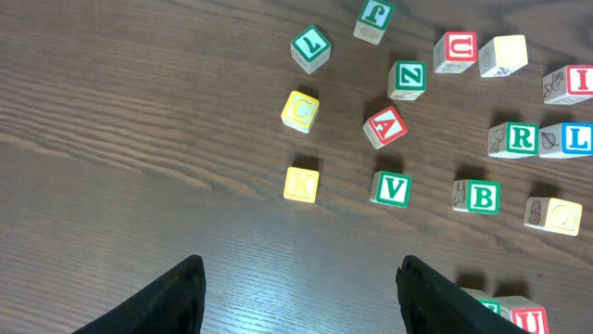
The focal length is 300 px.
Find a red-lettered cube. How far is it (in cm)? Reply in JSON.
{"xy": [384, 128], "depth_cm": 28.8}
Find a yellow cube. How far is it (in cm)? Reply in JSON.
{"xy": [299, 186], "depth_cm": 28.7}
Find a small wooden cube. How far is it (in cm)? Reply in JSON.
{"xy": [503, 52], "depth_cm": 29.0}
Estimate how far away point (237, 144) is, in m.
0.323
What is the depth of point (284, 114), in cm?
29.4
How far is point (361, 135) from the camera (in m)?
0.319
